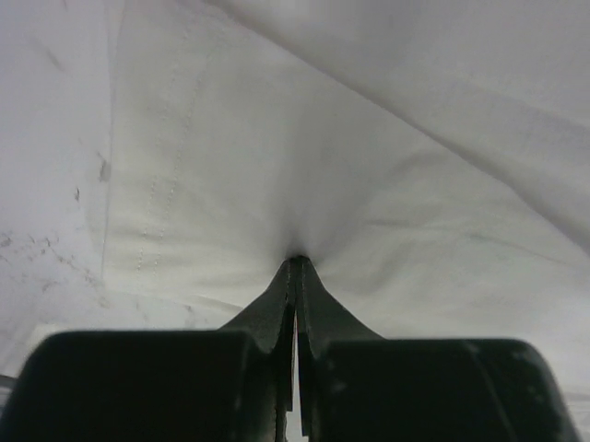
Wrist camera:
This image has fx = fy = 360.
Query: From this vantage point, how far off is the spot at pixel column 289, row 107, in cm? Round it.
Result: Roughly 10 centimeters from the viewpoint.
Query: Please identify which of the spot at pixel column 334, row 99 and the spot at pixel column 126, row 160 is nearest the camera.
Result: The spot at pixel column 334, row 99, I think.
Query: The spot at pixel column 516, row 19: less than 4 centimeters from camera?
Result: No
Query: If you stretched a string from the spot at pixel column 334, row 99 straight to the spot at pixel column 371, row 150, how long would it be, in cm? Round it.
Result: That's roughly 2 centimeters.
Query: From this vantage point, how far off is the spot at pixel column 371, row 150, in cm? Round it.
Result: About 11 centimeters from the camera.
Query: Please report the distance between the lens and the spot at pixel column 472, row 145. [cm] Round it.
Result: 11 centimeters.
Query: How far is the spot at pixel column 516, row 19 to the spot at pixel column 126, row 160, in cm? Round it.
Result: approx 12 centimeters
Query: I'd like the distance from the camera to the spot at pixel column 204, row 40. [cm] Round it.
Result: Estimated at 9 centimeters.
